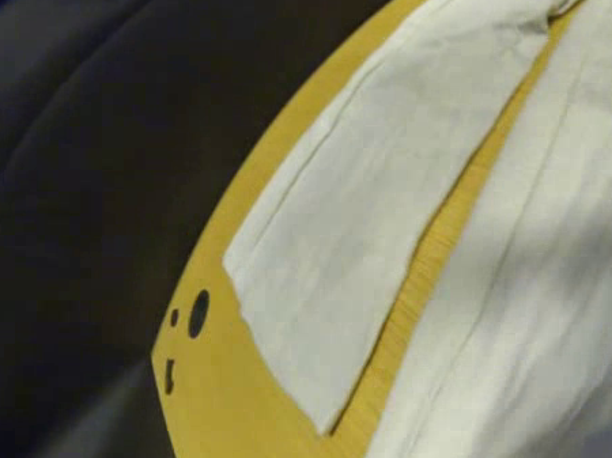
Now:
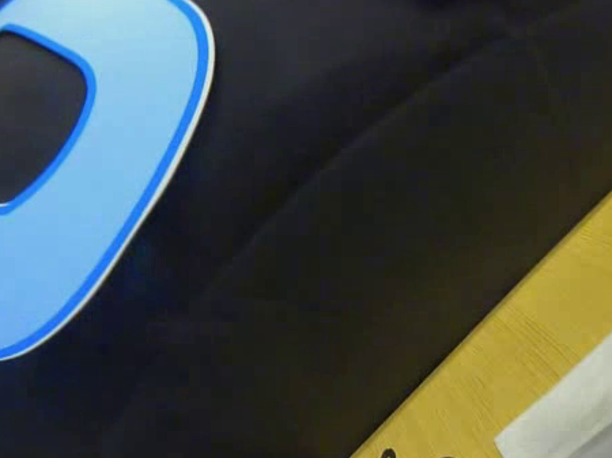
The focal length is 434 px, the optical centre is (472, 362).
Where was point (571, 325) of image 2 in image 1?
[276, 157]
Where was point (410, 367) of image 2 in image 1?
[170, 236]
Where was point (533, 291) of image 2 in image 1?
[259, 145]
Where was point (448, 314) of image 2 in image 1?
[185, 182]
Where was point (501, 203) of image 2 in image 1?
[197, 82]
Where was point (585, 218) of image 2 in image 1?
[299, 76]
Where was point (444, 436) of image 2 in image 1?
[201, 283]
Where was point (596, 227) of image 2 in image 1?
[308, 80]
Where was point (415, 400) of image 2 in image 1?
[188, 266]
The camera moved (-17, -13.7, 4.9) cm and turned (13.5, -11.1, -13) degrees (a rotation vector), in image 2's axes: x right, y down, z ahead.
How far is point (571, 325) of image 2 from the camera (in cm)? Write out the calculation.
Match in image 1: (276, 157)
Lens distortion: too large to triangulate
Depth ≈ 40.6 cm
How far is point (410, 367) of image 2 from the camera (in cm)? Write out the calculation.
Match in image 1: (170, 236)
Lens distortion: too large to triangulate
Depth ≈ 45.6 cm
